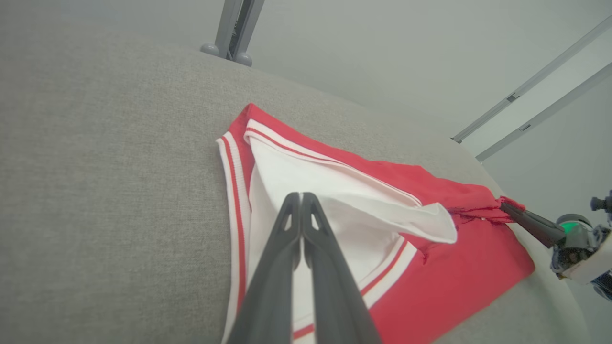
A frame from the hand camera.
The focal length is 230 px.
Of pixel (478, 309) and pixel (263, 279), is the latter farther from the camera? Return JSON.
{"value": false}
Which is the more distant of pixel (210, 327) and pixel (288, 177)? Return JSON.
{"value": "pixel (288, 177)"}
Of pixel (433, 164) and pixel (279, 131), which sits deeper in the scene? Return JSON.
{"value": "pixel (433, 164)"}
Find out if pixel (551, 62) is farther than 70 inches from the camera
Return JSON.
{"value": false}
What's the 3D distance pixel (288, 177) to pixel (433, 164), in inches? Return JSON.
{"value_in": 12.3}
